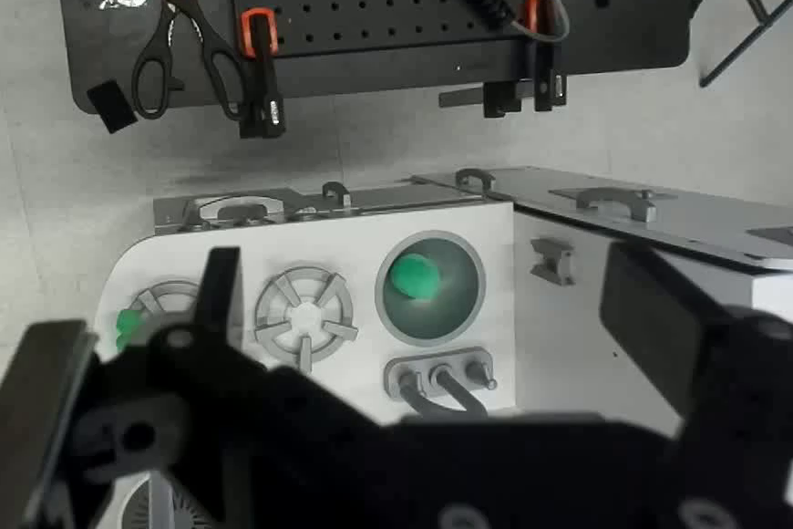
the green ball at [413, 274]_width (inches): 3.0
